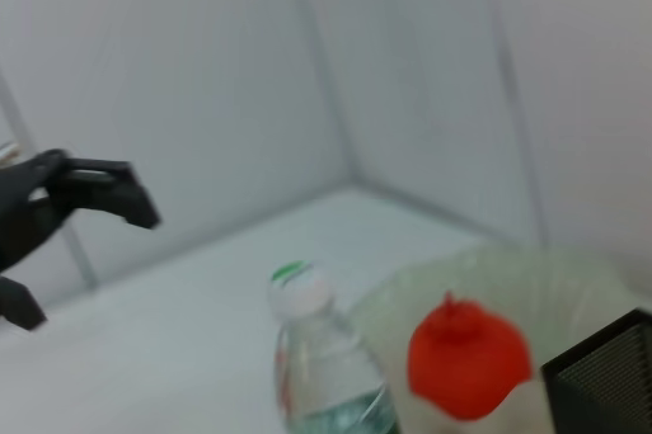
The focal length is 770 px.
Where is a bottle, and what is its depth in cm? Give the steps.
Pixel: (334, 400)
Endpoints: (277, 394), (378, 365)
Apparent size = √((378 − 277)² + (394 − 365)²) = 105 px
True size ≈ 5.4 cm
Distance from the camera = focal length × true size / apparent size = 770 × 5.4 / 105 = 39.6 cm
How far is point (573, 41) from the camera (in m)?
0.579
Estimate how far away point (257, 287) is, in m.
0.812
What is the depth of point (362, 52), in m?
0.884
